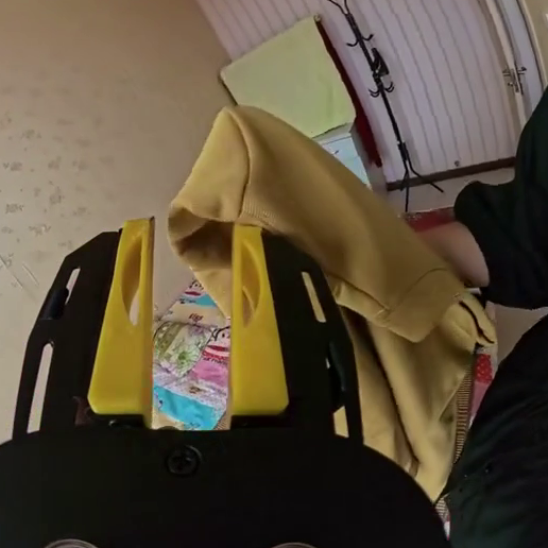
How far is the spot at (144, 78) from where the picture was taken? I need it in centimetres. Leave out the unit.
208.4
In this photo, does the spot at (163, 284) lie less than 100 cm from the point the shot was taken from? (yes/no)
No
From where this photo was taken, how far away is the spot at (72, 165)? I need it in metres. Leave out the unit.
1.604
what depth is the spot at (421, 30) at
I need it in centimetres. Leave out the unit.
202.1
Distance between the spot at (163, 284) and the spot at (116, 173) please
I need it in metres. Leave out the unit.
0.906
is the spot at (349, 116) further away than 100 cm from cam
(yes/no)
Yes
